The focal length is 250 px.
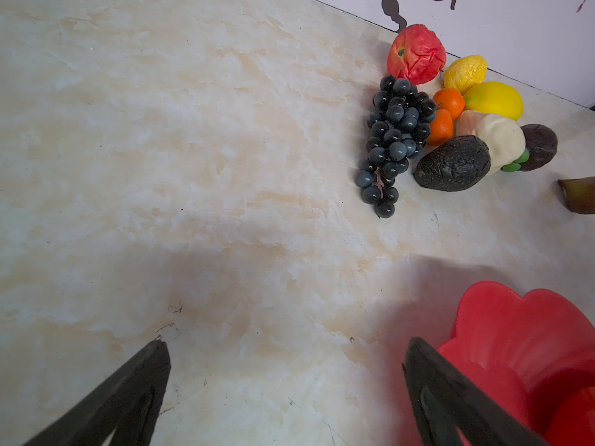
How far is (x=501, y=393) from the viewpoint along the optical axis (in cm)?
24.2

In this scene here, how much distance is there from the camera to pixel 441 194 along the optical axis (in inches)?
12.61

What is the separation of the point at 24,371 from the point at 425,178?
372 mm

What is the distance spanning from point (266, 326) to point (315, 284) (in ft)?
0.17

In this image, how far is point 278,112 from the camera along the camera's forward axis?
28.1 cm

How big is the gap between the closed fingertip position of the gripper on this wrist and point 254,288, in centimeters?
11.0

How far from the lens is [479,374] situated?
241 millimetres

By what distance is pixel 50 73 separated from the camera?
0.682 ft

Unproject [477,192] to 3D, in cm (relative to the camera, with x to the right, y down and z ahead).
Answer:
(23.7, -3.9, 34.6)

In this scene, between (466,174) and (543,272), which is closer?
(466,174)

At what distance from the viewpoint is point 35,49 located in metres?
0.21

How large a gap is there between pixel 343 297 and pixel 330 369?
54 mm

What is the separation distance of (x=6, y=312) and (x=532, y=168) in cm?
56.8

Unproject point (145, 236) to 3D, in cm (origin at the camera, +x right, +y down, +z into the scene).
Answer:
(-11.9, 1.0, 18.8)

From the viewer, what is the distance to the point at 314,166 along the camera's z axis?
269mm

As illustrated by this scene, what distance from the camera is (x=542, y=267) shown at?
1.085 ft

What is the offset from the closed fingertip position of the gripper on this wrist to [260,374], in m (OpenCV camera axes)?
(-0.022, 0.055, 0.086)

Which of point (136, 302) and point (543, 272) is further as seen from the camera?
point (543, 272)

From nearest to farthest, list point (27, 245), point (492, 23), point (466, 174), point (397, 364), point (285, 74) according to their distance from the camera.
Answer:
1. point (27, 245)
2. point (397, 364)
3. point (466, 174)
4. point (285, 74)
5. point (492, 23)

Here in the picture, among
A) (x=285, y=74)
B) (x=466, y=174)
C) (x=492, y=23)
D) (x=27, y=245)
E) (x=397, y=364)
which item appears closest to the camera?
(x=27, y=245)

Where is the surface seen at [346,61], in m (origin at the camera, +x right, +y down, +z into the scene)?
(0.070, -0.221, 0.361)

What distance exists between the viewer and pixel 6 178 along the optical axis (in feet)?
0.56

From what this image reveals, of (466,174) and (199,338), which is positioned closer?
(199,338)

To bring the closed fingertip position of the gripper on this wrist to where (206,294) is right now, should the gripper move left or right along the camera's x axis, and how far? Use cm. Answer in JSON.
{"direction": "left", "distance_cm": 6.4}

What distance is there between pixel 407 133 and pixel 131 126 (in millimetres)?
279

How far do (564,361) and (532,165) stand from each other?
239 millimetres

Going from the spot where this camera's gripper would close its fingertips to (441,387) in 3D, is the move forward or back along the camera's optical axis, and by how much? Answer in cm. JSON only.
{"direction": "back", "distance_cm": 1.8}
